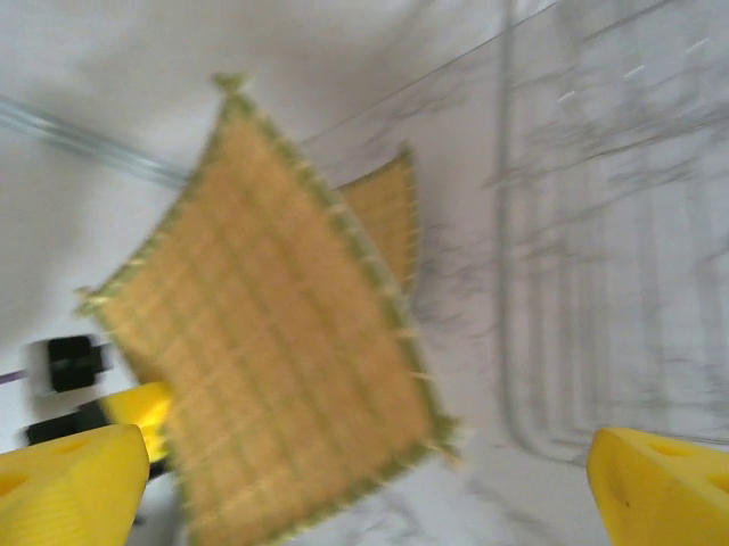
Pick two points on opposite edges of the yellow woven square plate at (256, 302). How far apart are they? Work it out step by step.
Real span ≈ 19.9 cm
Opposite edges: (186, 188), (341, 506)
Span in the image = √((341 - 186)² + (506 - 188)²) = 354 px
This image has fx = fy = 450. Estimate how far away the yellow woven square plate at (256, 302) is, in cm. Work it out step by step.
Depth = focal length × real span / span in the image = 450 × 19.9 / 354 = 25.3 cm
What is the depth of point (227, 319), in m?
0.259
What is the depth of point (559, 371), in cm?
34.0
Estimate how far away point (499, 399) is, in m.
0.370
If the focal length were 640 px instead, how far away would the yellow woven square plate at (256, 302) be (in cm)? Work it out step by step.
Depth = focal length × real span / span in the image = 640 × 19.9 / 354 = 36.0 cm
